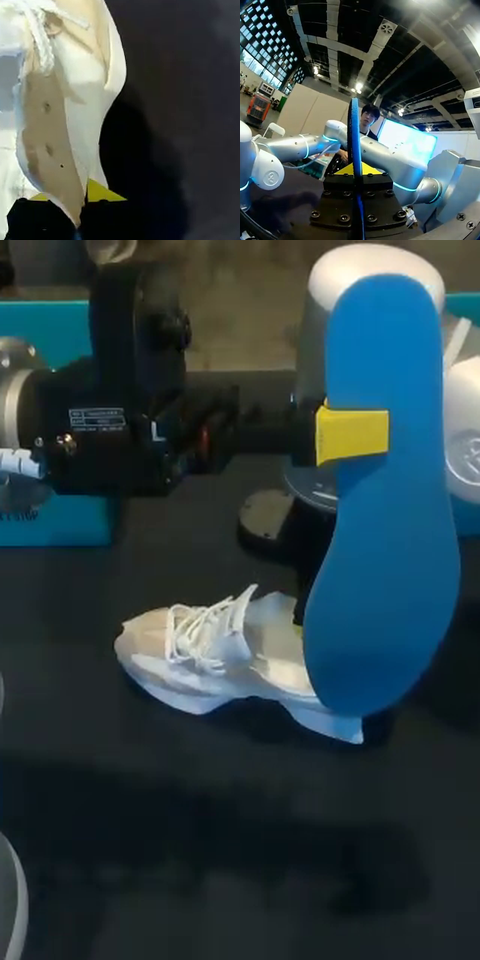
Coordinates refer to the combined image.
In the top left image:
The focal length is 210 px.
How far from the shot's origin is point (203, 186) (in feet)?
0.647

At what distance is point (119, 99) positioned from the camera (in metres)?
0.187

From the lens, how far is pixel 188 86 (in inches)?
7.58

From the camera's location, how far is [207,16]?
0.194 meters

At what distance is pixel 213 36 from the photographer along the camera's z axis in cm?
19.5

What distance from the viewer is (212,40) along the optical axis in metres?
0.194

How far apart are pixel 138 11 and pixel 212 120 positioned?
131 mm

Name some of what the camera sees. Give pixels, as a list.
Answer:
- laces (11, 0)

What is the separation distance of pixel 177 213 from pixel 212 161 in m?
0.064

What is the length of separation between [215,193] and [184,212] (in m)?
0.040

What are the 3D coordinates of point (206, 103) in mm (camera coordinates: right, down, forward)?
(87, -14, 195)

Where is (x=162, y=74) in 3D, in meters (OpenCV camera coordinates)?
(0.041, -0.042, 0.190)

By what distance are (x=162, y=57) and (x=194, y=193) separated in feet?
0.456

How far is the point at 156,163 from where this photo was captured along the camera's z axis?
0.192 meters

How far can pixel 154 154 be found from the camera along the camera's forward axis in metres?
0.191
